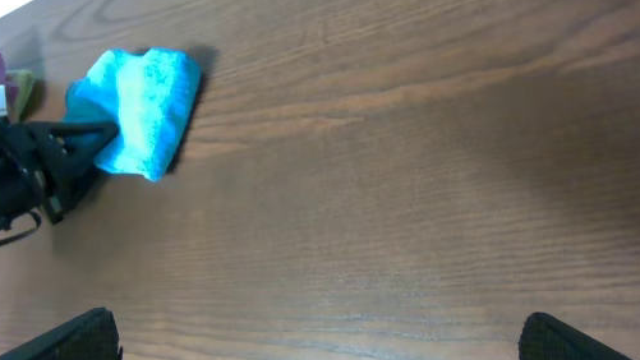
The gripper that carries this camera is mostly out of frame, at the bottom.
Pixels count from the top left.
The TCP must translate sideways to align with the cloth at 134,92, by 17.7 centimeters left.
